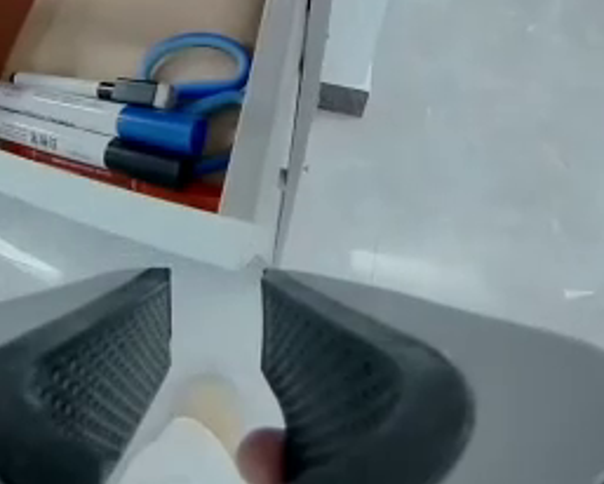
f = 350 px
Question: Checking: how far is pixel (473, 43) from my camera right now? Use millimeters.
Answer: Depth: 969 millimeters.

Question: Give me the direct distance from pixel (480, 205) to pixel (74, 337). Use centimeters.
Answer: Somewhere around 84.3 centimeters.

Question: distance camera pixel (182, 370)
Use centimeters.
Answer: 61.9 centimeters or so.

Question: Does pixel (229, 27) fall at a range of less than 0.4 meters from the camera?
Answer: Yes.

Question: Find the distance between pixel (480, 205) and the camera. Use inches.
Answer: Roughly 31.0 inches.

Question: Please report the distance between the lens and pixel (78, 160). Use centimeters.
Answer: Approximately 14.0 centimeters.

